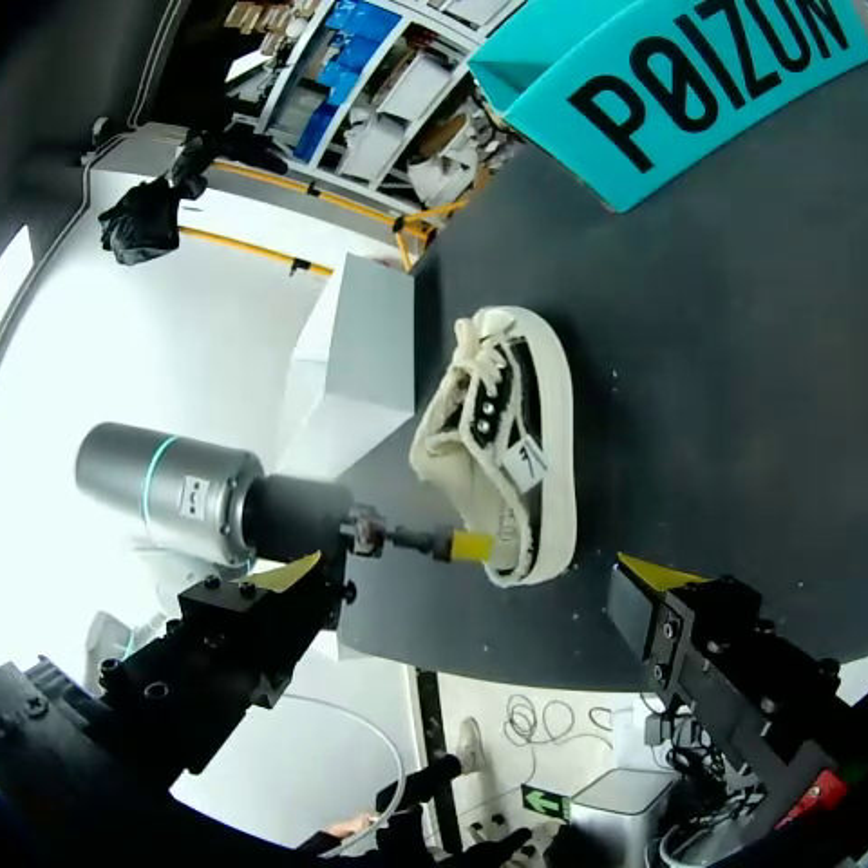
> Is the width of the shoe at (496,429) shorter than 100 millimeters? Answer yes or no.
No
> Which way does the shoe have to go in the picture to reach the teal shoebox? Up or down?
Up
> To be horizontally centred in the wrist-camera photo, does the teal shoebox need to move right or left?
Left
